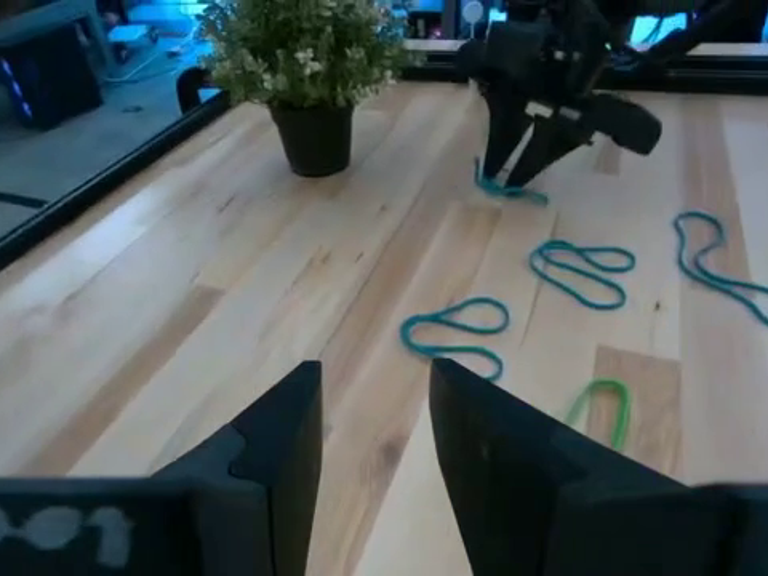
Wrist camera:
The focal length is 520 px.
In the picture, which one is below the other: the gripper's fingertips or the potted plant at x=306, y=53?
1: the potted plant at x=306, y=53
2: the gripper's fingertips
2
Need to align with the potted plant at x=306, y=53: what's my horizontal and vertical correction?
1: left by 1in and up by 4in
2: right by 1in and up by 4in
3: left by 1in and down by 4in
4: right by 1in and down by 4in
1
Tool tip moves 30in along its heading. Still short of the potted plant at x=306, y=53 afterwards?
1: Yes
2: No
2
